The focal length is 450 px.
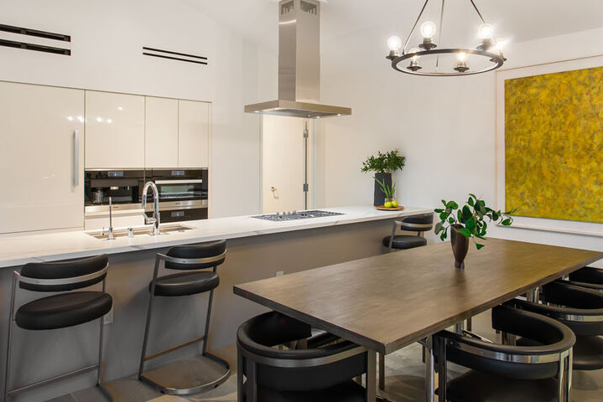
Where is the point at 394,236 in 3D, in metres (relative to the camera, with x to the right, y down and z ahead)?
(0.91, 0.34, 4.34)

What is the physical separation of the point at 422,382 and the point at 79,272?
2.10 meters

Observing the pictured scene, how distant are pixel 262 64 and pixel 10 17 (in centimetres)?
264

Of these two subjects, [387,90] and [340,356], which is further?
[387,90]

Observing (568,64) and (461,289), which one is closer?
(461,289)

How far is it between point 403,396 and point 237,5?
4262mm

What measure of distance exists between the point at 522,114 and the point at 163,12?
403 centimetres

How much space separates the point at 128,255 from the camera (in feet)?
10.2

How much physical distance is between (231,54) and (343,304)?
15.0ft

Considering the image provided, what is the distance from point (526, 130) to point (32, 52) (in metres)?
4.68

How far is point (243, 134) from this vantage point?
586cm

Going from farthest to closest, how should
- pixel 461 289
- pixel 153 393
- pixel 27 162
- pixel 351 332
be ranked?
pixel 27 162 > pixel 153 393 > pixel 461 289 > pixel 351 332

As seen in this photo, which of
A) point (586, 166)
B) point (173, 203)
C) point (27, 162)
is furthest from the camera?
point (173, 203)

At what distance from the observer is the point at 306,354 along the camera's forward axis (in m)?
1.61

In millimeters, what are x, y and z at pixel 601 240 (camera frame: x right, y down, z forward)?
(2552, 342, 3602)

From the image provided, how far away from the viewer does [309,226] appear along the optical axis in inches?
148

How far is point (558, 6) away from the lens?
133 inches

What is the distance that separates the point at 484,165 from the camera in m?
4.39

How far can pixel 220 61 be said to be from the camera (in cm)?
563

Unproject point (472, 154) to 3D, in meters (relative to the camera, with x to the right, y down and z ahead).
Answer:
(1.78, -0.48, 4.50)

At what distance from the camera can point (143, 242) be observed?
3.03 metres

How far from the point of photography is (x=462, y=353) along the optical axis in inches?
66.5

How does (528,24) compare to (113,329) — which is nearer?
(113,329)
